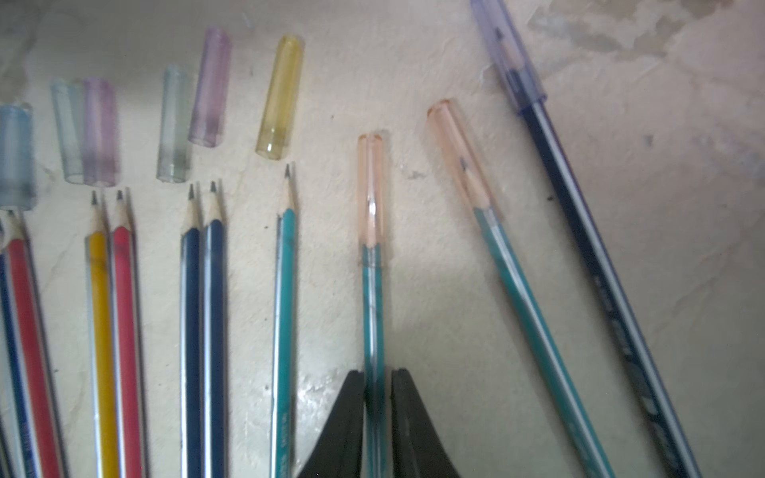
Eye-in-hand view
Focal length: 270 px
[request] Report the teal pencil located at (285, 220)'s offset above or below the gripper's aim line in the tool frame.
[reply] Up by 4.6 centimeters
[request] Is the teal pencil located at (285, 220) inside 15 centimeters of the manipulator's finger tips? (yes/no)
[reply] Yes
